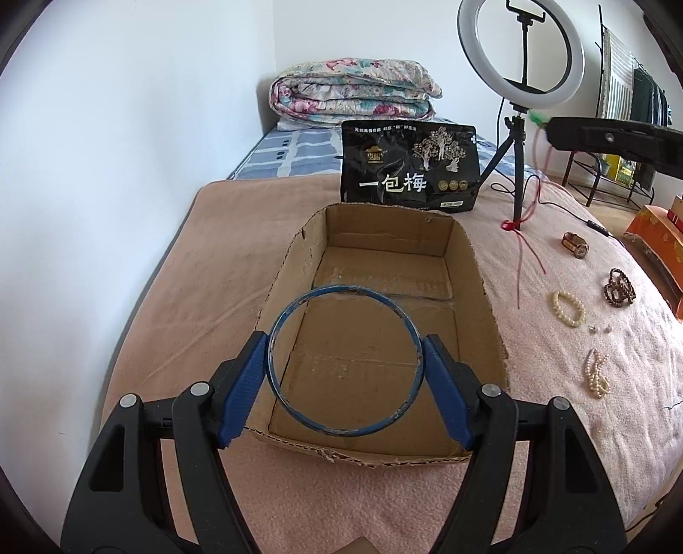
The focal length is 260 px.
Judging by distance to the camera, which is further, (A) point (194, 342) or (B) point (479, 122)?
(B) point (479, 122)

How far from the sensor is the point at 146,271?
12.20 inches

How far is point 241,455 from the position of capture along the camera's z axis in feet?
0.53

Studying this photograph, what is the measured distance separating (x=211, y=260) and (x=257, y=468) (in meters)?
0.27

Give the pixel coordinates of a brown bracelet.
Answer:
(576, 245)

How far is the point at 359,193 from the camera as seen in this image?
376 mm

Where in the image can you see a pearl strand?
(597, 372)

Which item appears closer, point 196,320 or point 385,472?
point 385,472

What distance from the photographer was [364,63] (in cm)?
81.0

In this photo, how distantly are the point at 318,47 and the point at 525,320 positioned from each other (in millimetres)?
1585

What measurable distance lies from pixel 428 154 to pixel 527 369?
0.33m

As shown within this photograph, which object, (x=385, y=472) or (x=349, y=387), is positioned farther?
(x=349, y=387)

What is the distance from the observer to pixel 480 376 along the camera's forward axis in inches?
6.86

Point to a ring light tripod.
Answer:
(518,140)

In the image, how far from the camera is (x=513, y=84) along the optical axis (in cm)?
27.5

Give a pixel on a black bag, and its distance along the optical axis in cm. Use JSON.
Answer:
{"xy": [408, 168], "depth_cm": 37.6}

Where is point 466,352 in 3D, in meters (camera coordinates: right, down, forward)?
(0.110, 0.067, 0.209)

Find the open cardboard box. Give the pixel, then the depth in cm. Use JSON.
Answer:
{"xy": [479, 291], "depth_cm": 21.1}

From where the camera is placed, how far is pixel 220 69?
0.48 meters

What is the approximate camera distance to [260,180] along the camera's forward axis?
1.685ft

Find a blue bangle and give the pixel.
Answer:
[299,410]

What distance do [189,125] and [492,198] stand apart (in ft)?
2.10

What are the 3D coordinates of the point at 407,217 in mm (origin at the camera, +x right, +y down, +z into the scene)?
(78, -71, 302)
